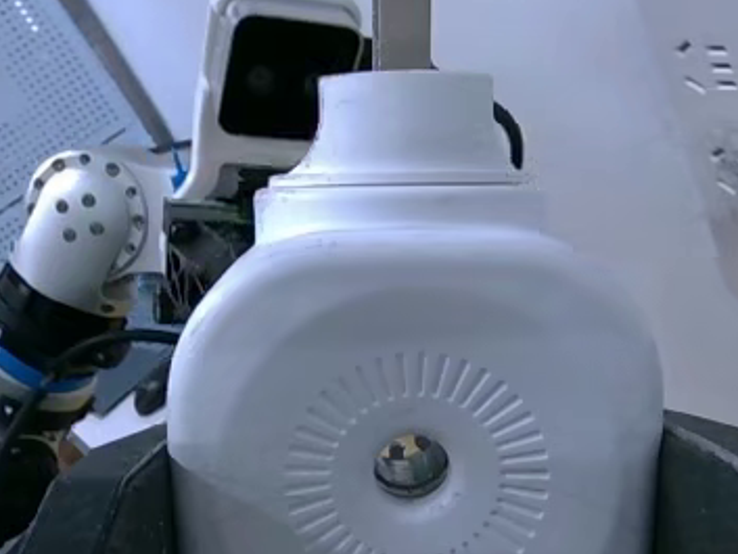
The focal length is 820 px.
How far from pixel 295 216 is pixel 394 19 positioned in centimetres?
2.9

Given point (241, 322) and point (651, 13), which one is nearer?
point (241, 322)

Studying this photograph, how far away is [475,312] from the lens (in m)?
0.088

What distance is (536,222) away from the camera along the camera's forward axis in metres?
0.096

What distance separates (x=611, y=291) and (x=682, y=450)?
19 mm

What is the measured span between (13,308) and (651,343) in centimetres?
32.6

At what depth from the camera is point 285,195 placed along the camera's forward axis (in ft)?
0.317

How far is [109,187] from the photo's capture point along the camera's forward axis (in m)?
0.347

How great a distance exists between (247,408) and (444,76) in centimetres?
4.3

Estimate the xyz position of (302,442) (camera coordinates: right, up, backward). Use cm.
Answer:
(-0.7, -1.8, -8.8)

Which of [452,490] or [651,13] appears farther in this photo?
[651,13]

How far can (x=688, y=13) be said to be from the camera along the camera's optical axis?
278 millimetres

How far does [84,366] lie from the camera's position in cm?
37.2

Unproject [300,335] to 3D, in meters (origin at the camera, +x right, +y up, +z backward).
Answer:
(-0.007, -0.006, -0.087)

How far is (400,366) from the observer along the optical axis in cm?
8.9

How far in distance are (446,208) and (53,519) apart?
5.2 centimetres

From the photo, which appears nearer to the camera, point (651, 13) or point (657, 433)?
point (657, 433)

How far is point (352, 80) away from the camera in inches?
3.76

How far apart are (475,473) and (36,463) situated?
0.341 meters

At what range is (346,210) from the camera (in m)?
0.093

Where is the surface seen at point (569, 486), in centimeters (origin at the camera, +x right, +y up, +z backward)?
(2.2, -2.4, -9.1)
